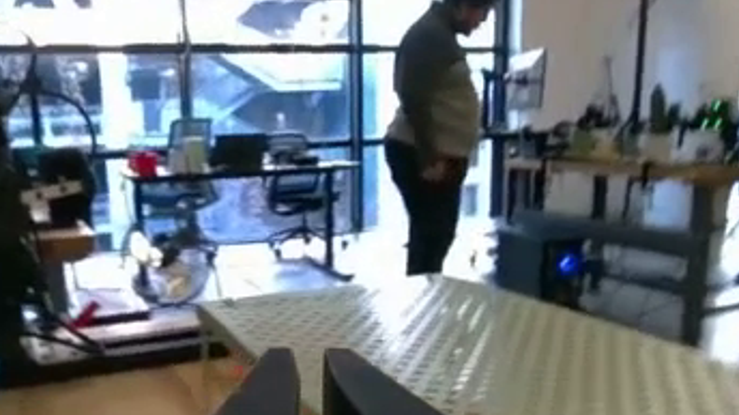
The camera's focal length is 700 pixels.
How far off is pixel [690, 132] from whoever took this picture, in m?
3.841 m.
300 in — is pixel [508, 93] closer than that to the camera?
Yes.
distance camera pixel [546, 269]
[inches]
160.1 in.
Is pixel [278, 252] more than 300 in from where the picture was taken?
No.
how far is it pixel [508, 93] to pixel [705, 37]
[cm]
133.6 cm.
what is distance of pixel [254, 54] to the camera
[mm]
5041 mm.
